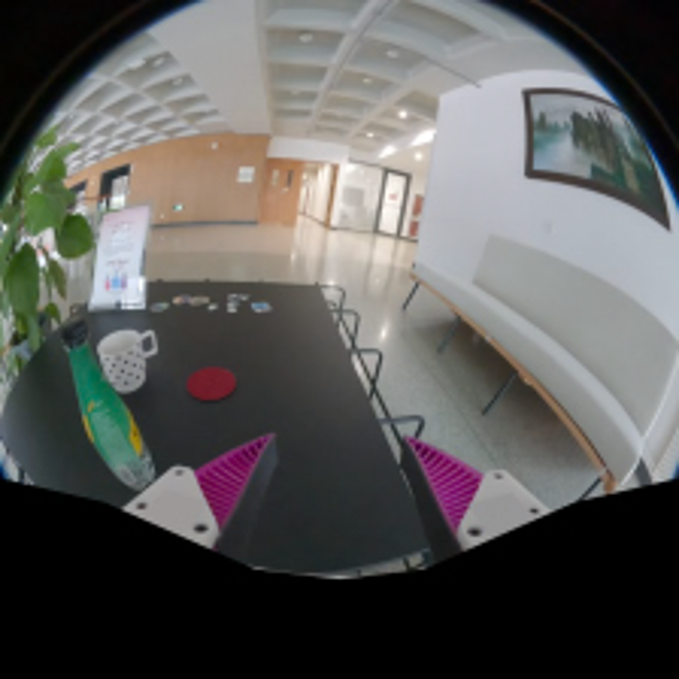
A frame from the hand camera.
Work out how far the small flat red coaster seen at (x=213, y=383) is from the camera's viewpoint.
approx. 414 mm
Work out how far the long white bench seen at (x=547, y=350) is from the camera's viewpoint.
approx. 778 mm
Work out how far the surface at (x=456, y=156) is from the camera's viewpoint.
approx. 2417 mm
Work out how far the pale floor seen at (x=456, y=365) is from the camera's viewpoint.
approx. 1420 mm
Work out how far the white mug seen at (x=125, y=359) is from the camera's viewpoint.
approx. 313 mm
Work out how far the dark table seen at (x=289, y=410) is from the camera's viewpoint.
approx. 398 mm
